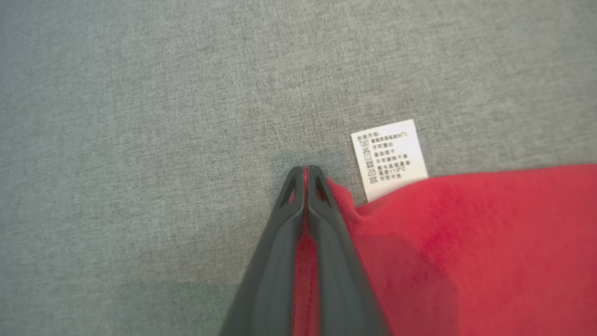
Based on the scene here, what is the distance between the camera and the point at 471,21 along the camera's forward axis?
0.310ft

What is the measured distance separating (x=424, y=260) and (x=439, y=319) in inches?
0.89

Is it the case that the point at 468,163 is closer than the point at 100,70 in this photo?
Yes

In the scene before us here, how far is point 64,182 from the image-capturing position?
10.6 cm

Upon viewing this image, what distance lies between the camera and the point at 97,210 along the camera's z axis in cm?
10.2

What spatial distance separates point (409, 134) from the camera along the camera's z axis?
0.09 metres

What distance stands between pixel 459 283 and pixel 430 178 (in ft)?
0.13

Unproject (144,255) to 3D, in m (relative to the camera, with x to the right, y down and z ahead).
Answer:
(-0.067, 0.042, 0.098)

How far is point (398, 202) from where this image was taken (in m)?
0.09

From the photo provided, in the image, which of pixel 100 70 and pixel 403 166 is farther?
pixel 100 70

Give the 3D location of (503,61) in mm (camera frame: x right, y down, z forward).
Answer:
(86, -42, 91)

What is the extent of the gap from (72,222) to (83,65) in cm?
8.0

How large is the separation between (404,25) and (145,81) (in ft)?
0.40

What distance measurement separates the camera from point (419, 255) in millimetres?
85

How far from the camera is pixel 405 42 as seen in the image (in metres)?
0.10

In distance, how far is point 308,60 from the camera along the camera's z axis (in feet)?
0.33

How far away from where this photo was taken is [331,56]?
9.8cm

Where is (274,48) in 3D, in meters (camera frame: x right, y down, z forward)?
(-0.011, -0.050, 0.101)

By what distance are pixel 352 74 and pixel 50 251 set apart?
166mm

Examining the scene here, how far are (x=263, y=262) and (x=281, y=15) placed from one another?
10.4cm
